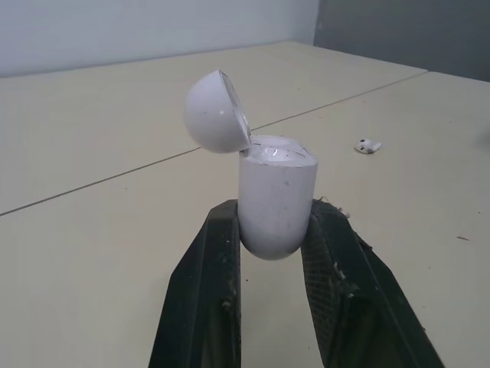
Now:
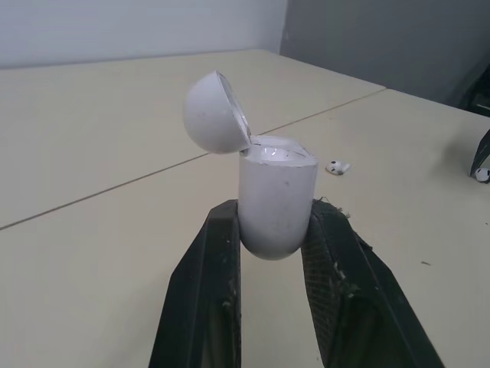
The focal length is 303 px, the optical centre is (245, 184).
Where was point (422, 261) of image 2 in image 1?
[459, 236]
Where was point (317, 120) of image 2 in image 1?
[348, 104]
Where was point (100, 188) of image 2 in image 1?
[131, 168]
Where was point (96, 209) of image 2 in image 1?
[126, 187]
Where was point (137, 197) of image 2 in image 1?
[164, 176]
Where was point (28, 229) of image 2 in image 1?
[67, 204]
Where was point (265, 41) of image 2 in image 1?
[297, 32]
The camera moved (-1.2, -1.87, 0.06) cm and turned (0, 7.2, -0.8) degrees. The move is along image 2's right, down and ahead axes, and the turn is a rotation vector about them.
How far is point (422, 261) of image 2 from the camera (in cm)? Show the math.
In image 1: (459, 236)
Lens distortion: small
With the camera's turn undone = (459, 236) rotated by (0, -7.2, 0.8) degrees = (406, 235)
Parallax in y = 235 − 261 = -26 px
Pixels from centre = 235 − 184 = 51 px
Depth = (focal length × move down − pixels from centre × move ahead) / parallax = (303 × (-1.87) − 51 × 0.06) / (-26) = (-566.61 − 3.06) / (-26) = -569.67 / (-26) = 21.9 cm
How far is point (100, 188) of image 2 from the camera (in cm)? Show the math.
In image 1: (131, 168)
Lens distortion: small
With the camera's turn undone = (131, 168) rotated by (0, -7.2, 0.8) degrees = (85, 165)
Parallax in y = 165 − 188 = -23 px
Pixels from centre = 165 − 184 = -19 px
Depth = (focal length × move down − pixels from centre × move ahead) / parallax = (303 × (-1.87) − (-19) × 0.06) / (-23) = (-566.61 − (-1.14)) / (-23) = -565.47 / (-23) = 24.6 cm
